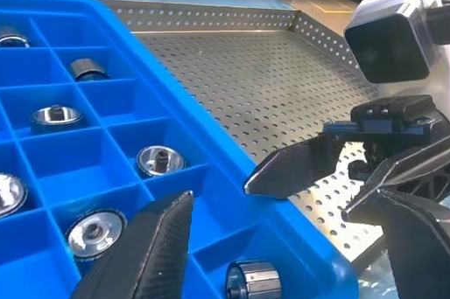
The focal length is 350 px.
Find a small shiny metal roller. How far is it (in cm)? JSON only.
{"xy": [85, 69], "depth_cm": 27.6}
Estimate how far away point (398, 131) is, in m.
0.172
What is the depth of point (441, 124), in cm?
16.5
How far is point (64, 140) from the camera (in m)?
0.212
